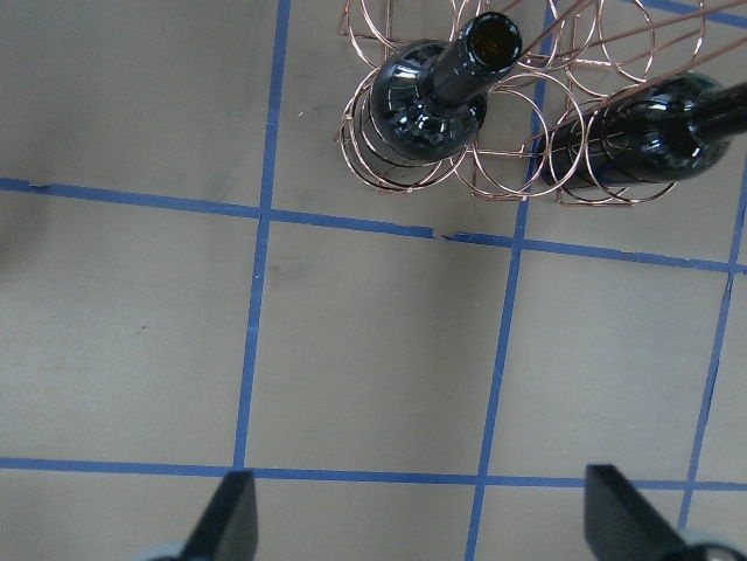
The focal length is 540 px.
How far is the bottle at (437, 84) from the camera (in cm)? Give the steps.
Actual span ~ 6.7 cm
Edges: (419, 41), (463, 147)
Apparent span = sqrt((463 - 419)**2 + (147 - 41)**2) = 115 px
Depth = focal length * actual span / apparent span = 540 * 6.7 / 115 = 31.5 cm
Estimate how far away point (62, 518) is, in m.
0.480
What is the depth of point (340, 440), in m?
0.512
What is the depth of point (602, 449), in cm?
56.0
